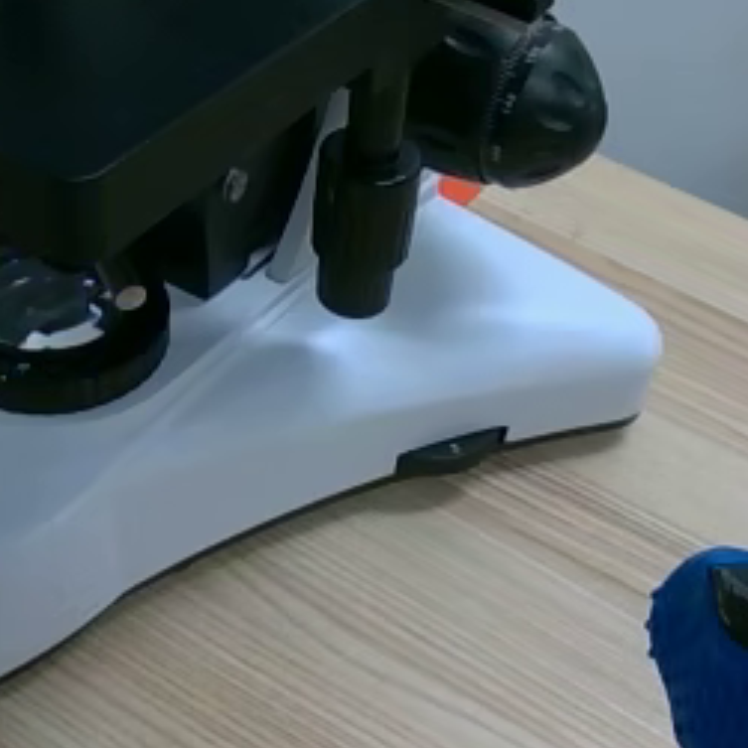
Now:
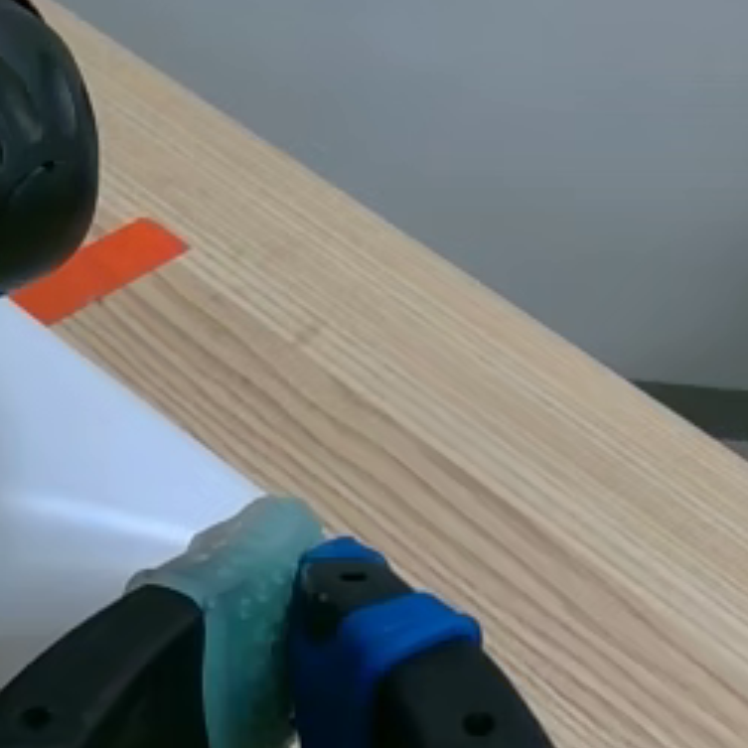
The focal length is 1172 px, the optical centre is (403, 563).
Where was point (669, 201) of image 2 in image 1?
[706, 140]
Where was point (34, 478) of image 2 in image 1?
[519, 302]
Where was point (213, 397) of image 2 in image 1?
hidden
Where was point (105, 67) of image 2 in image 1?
hidden
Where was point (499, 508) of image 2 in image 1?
[736, 322]
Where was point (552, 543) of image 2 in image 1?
out of view
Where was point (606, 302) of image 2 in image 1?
hidden
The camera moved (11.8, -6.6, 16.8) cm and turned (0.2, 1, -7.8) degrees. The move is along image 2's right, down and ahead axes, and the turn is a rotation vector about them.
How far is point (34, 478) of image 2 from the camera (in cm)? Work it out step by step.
Same point in image 1: (519, 302)
Lens distortion: small
With the camera's turn undone = (519, 302) rotated by (-0.2, -1, 7.8) degrees = (532, 323)
Shift in x = 532 - 34 = 498 px
Pixels from centre = 532 - 403 = 129 px
Depth = (focal length * move right - pixels from centre * move ahead) / shift = (1172 * 11.8 - 129 * 16.8) / 498 = (13829.6 - 2167.2) / 498 = 11662.4 / 498 = 23.4 cm
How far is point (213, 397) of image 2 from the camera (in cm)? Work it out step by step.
Same point in image 1: hidden, so can't triangulate
Depth by eye: about 33.2 cm
